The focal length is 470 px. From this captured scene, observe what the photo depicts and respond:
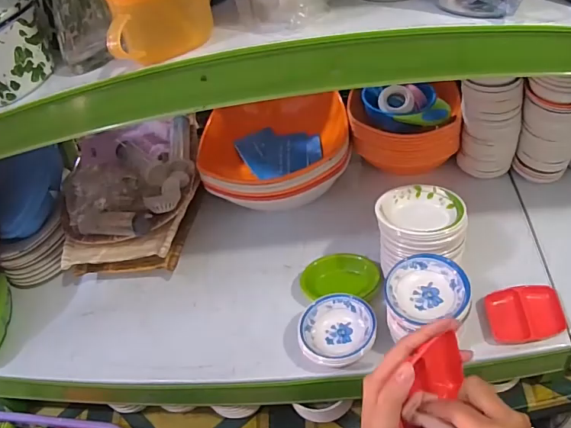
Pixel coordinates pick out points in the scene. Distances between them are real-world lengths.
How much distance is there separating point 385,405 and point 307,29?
0.972ft

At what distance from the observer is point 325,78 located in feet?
1.176

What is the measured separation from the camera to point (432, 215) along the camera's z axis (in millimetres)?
512

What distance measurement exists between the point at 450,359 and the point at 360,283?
0.720 feet

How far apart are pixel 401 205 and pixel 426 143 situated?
0.178 metres

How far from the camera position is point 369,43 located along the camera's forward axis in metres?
0.320

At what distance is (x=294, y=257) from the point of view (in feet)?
2.168

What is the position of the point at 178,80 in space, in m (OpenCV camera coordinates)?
(-0.092, -0.110, 0.375)

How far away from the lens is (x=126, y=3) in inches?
13.22

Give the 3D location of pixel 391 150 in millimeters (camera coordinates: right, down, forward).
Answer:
(152, -93, 671)

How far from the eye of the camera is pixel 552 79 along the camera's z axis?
55.4 centimetres

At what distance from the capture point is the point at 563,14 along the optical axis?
0.330 m

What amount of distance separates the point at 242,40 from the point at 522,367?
47.4cm

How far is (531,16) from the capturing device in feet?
1.089

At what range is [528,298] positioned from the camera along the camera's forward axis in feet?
1.715

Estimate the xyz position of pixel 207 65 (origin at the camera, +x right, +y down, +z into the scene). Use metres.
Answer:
(-0.066, -0.117, 0.360)
